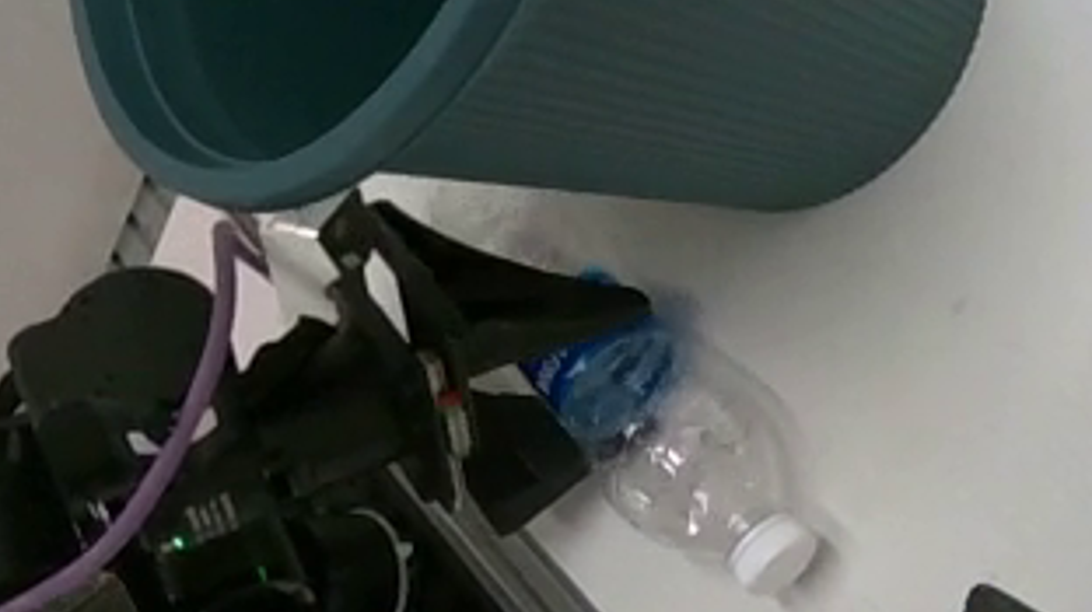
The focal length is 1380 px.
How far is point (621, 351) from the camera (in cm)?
54.7
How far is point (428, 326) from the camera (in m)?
0.495
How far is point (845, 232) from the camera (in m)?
0.524
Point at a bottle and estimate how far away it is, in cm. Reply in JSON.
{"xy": [698, 477], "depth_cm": 56.1}
